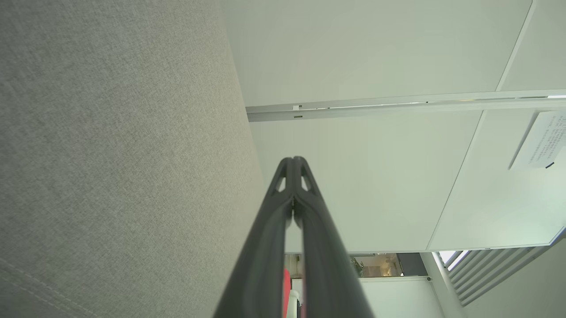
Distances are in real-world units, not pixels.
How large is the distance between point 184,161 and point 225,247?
0.619ft

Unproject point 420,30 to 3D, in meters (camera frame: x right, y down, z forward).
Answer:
(0.435, -0.392, 0.675)

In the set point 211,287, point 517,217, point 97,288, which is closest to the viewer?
point 97,288

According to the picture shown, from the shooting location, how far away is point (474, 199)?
1.104 meters

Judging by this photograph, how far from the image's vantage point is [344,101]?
84.3cm

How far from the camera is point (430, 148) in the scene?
944 mm

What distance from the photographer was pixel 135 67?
19.7 centimetres

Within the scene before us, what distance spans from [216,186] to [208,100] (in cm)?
13.5

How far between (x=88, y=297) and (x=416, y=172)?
1.170 metres

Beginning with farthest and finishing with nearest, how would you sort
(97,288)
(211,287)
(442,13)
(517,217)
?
(517,217) > (442,13) > (211,287) > (97,288)

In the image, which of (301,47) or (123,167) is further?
(301,47)

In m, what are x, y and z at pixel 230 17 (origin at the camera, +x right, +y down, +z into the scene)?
(-0.174, -0.441, 0.691)

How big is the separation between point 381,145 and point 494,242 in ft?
3.699

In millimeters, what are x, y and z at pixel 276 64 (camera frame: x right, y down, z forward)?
(-28, -319, 776)

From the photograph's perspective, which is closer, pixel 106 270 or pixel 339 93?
pixel 106 270

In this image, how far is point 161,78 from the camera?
9.00 inches

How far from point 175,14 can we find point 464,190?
1371 mm

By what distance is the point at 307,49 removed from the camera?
2.424 ft

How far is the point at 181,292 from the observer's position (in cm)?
27.2

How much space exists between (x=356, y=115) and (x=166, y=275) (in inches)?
32.10

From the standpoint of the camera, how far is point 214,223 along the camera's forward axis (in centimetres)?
33.9

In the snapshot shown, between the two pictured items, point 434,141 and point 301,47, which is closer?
point 301,47

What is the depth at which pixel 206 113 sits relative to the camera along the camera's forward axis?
32.0 centimetres
